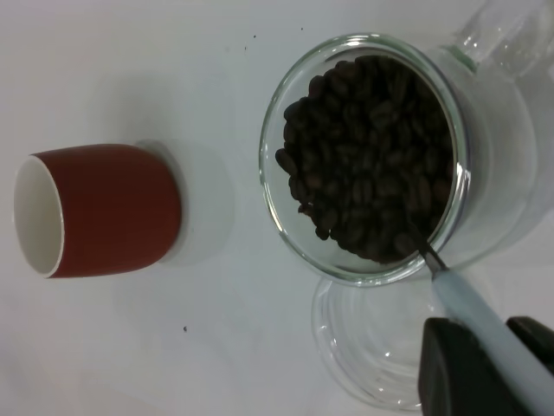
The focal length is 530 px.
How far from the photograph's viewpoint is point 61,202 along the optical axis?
0.320 metres

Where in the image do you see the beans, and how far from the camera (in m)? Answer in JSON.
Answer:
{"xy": [373, 155], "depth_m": 0.192}

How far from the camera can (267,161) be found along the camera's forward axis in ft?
0.722

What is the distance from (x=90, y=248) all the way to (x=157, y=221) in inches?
1.97

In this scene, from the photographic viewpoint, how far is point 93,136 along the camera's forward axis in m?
0.460

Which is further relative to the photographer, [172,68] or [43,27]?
[43,27]

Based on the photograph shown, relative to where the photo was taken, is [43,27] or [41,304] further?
[41,304]

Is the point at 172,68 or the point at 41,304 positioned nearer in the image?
the point at 172,68

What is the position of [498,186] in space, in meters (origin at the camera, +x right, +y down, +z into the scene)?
(0.098, -0.011, 0.231)

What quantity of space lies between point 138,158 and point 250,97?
3.91 inches

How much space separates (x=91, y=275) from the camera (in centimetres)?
36.3

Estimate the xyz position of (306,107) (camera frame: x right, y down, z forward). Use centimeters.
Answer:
(1.3, -4.1, 20.6)

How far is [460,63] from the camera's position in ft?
0.767

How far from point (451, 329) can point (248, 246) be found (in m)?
0.234

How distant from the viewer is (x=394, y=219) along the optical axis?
7.31 inches

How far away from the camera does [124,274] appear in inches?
17.74

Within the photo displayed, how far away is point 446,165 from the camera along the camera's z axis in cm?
17.0

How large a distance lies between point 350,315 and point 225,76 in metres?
0.169
